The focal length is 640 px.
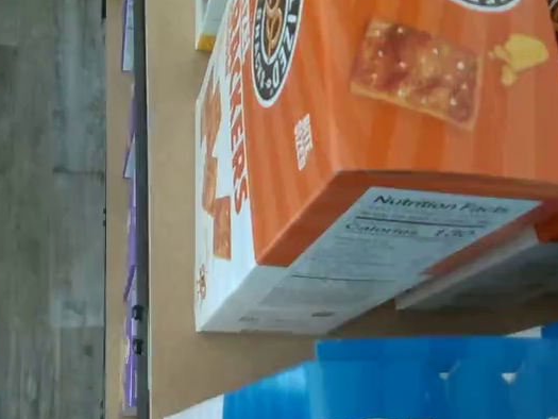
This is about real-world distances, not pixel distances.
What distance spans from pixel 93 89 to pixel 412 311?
93.5 cm

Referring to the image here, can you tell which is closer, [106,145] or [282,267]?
[282,267]

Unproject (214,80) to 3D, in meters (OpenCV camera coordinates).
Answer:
(-0.031, -0.062, 0.310)

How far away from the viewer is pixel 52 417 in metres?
0.952

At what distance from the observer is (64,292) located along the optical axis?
1.021 metres

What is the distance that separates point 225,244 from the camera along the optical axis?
265 millimetres

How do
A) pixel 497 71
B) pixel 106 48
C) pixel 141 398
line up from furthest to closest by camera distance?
pixel 106 48, pixel 141 398, pixel 497 71

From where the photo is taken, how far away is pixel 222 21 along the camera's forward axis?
1.000 ft

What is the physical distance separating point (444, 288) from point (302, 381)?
0.675 ft

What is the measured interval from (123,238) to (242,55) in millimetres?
804

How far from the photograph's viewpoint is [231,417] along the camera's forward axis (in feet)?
0.608

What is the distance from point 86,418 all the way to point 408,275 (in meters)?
0.856

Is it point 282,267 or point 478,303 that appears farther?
point 478,303

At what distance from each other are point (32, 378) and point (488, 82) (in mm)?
947

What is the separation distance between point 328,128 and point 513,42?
60mm

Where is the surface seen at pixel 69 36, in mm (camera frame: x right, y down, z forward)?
(-381, -314, 1190)

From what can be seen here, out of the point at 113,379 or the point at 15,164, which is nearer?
the point at 113,379

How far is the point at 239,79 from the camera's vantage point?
0.251m

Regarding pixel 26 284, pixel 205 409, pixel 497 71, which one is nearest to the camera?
pixel 497 71

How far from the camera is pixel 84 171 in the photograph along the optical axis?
110.3 cm

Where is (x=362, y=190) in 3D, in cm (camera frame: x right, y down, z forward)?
(2.1, -0.5, 16.0)

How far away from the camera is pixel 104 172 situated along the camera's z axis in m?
1.113

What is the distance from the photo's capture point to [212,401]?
21.3 cm
